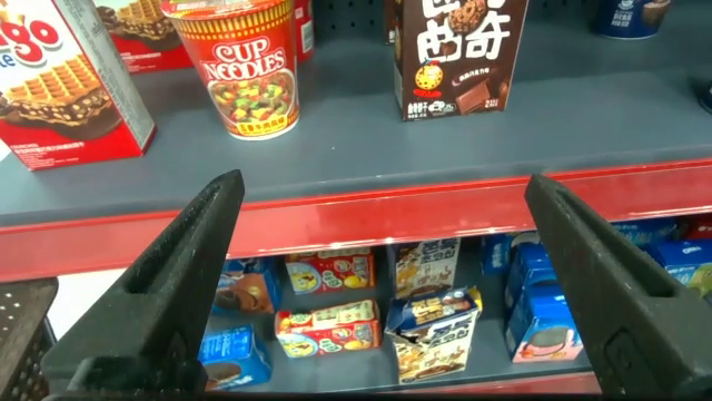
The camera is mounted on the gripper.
For this image, determine the depth of the spot at pixel (x=327, y=77).
A: 15.2 inches B: 7.1 inches
A
What depth does the camera see the spot at pixel (x=90, y=372) at?
A: 5.1 inches B: 2.4 inches
B
Not the pixel distance, the real one: how far is the spot at pixel (x=90, y=372) from the spot at pixel (x=314, y=225)?
A: 11.4 inches B: 8.0 inches C: 5.6 inches D: 3.9 inches
B
Looking at this photo, what's the depth of the spot at pixel (x=104, y=362)?
A: 1.2 inches B: 2.4 inches
B
